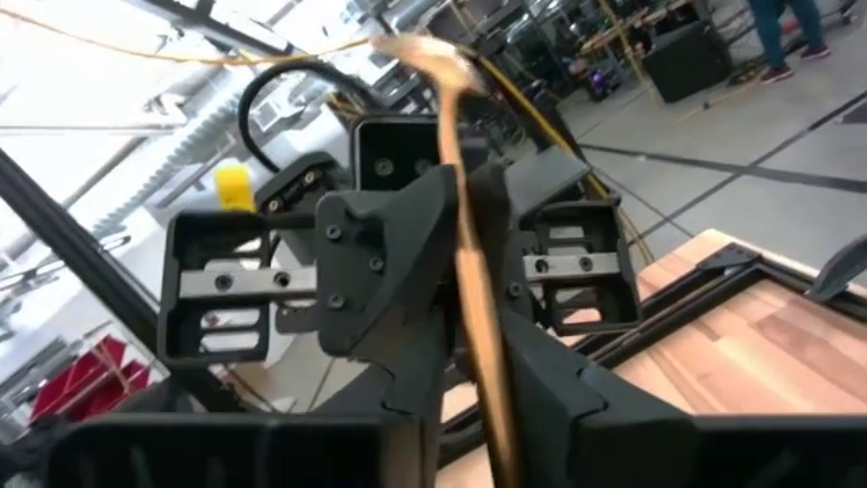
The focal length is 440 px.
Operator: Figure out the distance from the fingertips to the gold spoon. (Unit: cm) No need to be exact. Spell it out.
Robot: two centimetres
